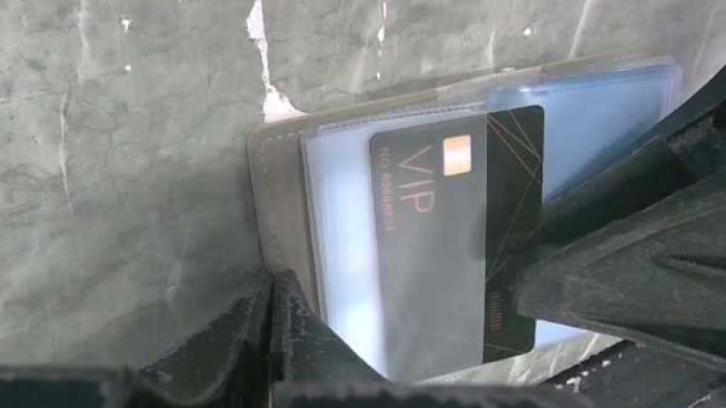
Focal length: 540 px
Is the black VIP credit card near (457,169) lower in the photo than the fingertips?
no

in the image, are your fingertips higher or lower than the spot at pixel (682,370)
higher

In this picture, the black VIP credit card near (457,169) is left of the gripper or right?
right

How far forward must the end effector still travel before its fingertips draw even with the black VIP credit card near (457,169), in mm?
approx. 27mm

